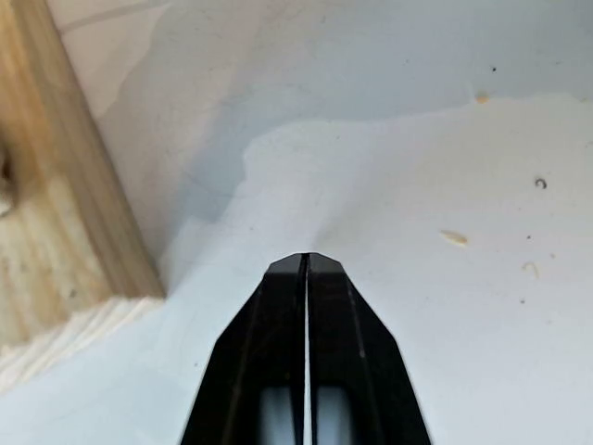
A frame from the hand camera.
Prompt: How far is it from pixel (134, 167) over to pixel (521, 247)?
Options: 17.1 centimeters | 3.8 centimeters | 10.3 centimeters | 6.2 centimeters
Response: 17.1 centimeters

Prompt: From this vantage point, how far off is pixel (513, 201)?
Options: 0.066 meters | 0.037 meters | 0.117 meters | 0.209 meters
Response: 0.117 meters

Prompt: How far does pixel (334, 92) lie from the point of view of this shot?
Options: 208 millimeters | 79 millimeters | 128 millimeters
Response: 128 millimeters

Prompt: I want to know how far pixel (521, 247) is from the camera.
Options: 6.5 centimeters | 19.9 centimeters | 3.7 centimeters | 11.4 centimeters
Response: 11.4 centimeters

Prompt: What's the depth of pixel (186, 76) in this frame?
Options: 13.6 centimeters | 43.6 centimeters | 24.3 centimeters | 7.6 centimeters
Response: 13.6 centimeters

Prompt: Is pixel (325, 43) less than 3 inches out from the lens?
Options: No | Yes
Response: No

